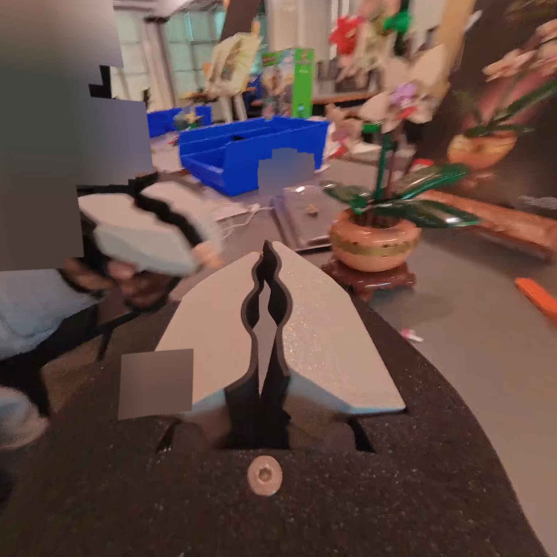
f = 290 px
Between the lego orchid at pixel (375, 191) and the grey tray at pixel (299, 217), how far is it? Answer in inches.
My estimate is 7.4 in.
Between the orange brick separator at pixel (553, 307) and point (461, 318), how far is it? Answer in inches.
My estimate is 2.9 in.
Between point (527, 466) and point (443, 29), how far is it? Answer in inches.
My estimate is 22.9 in.
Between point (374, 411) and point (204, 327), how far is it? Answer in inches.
My estimate is 1.9 in.
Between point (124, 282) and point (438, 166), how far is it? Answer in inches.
My estimate is 11.6 in.
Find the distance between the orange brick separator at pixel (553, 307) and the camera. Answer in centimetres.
About 25.9 cm.
